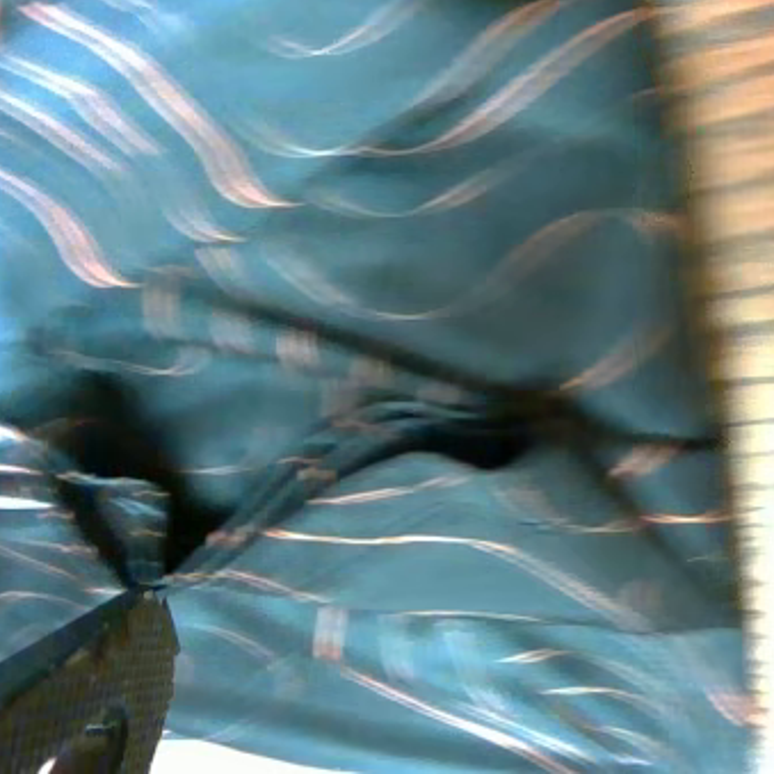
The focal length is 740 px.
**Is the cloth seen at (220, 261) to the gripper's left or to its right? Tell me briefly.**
The cloth is positioned to the gripper's left.

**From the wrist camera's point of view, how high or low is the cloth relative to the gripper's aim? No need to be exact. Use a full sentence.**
Aligning the fingers with the cloth, as seen in the wrist camera, takes a vertical move of 2cm up.

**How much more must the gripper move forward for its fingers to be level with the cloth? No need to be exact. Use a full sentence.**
The remaining forward travel before the fingers are even with the cloth is 8cm.

